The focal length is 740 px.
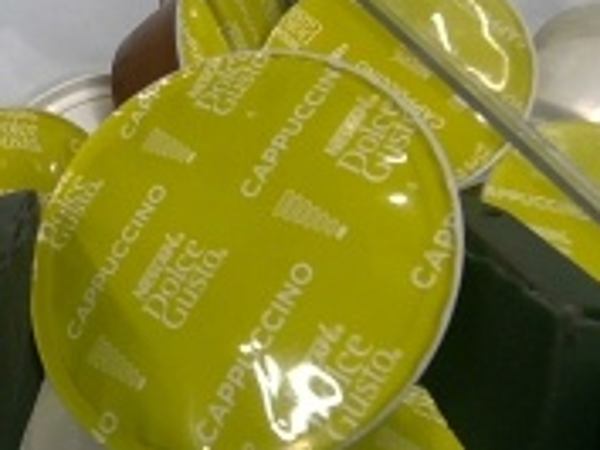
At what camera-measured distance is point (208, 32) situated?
14.7 cm

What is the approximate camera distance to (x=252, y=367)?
7.1cm

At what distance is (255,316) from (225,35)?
0.09 m

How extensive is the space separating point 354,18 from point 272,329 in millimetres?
100

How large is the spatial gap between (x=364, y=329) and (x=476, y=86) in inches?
2.51

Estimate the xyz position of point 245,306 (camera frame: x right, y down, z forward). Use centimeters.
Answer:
(-0.5, 0.8, 7.3)

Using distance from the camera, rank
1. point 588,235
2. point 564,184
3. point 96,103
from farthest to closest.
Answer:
point 96,103 > point 588,235 > point 564,184

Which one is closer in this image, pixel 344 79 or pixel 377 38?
pixel 344 79

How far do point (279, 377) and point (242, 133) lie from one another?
0.087ft

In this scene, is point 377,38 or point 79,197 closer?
point 79,197

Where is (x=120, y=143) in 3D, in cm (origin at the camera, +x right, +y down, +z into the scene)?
(-2.1, -0.9, 8.3)

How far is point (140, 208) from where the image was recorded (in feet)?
0.26

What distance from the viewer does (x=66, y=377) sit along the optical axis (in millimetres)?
74

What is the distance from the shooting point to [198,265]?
0.245 feet

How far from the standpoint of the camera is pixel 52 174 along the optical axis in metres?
0.13

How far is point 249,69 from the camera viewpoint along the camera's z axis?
0.277ft

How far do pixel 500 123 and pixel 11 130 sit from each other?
0.274 ft

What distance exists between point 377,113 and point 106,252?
33mm

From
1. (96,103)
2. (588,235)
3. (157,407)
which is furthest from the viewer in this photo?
(96,103)

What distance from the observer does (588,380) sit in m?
0.07

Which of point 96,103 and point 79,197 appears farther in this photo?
point 96,103

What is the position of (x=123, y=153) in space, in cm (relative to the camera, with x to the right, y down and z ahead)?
(-2.0, -0.8, 8.2)

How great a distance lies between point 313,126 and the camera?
8.0 cm
